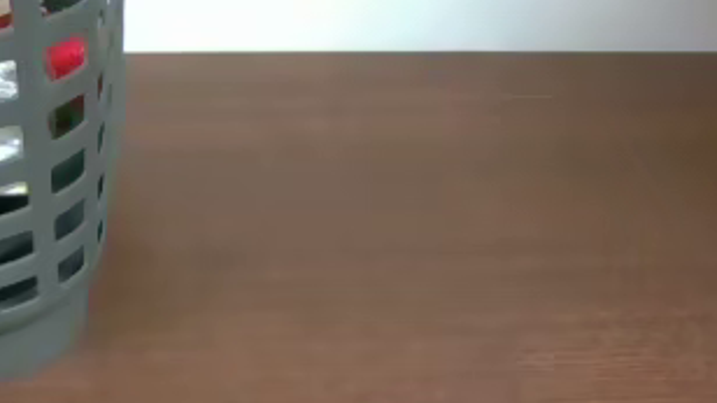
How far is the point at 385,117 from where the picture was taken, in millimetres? about 538 mm
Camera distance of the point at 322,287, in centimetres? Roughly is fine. about 38 cm
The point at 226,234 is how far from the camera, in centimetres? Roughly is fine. about 41 cm
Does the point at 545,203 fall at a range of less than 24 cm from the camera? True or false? false
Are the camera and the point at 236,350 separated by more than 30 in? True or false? false
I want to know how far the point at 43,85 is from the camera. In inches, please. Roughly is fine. about 9 in
